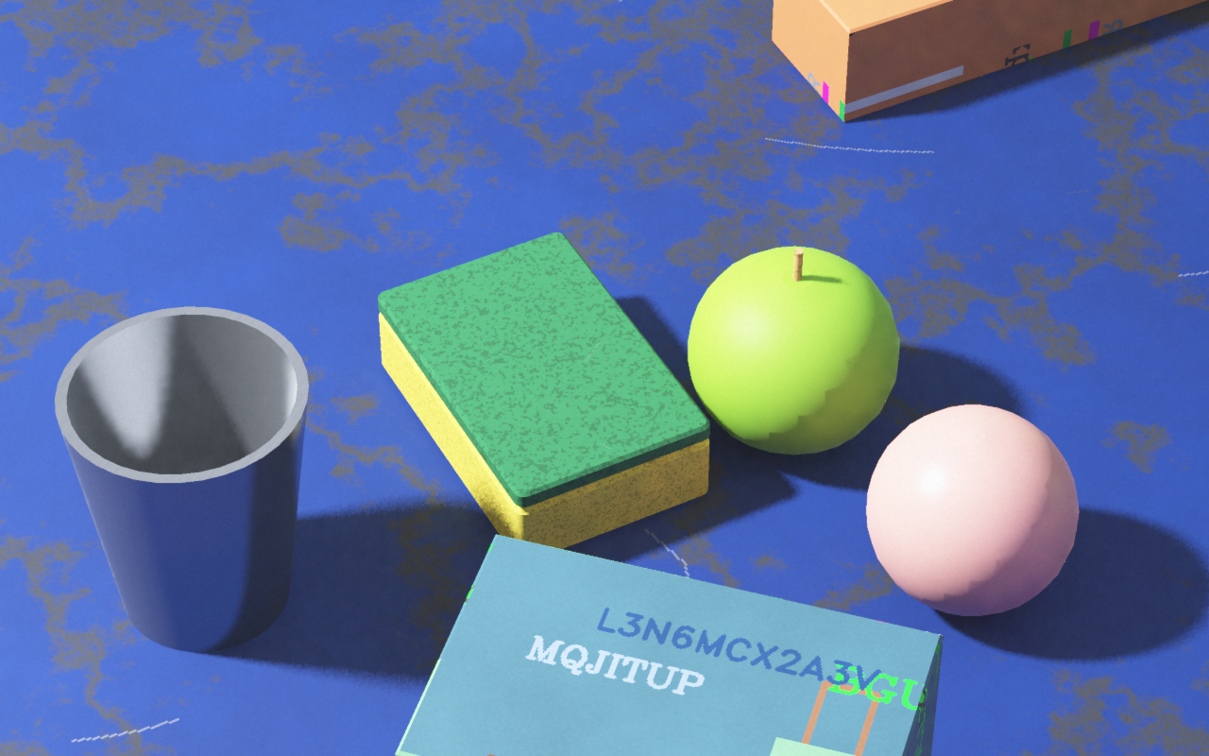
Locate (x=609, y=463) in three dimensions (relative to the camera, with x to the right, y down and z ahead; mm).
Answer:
(1, 23, 905)

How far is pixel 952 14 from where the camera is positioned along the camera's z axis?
3.428 feet

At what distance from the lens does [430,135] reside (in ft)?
3.443

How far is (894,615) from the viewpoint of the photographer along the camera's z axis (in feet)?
2.960

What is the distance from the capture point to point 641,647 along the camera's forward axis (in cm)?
78.7

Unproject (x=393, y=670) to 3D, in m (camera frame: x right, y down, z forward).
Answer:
(-0.057, 0.078, 0.888)

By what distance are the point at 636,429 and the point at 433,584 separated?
7.0cm

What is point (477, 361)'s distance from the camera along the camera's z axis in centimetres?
93.3

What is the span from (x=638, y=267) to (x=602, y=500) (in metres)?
0.114

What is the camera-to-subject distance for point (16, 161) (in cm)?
104.1

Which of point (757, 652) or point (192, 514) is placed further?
point (192, 514)

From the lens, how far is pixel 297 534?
925 mm

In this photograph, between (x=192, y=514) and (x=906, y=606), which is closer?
(x=192, y=514)

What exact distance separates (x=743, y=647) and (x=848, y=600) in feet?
0.406

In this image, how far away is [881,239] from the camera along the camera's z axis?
3.325ft

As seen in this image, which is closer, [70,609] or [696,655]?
[696,655]

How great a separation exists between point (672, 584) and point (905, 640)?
0.191 ft

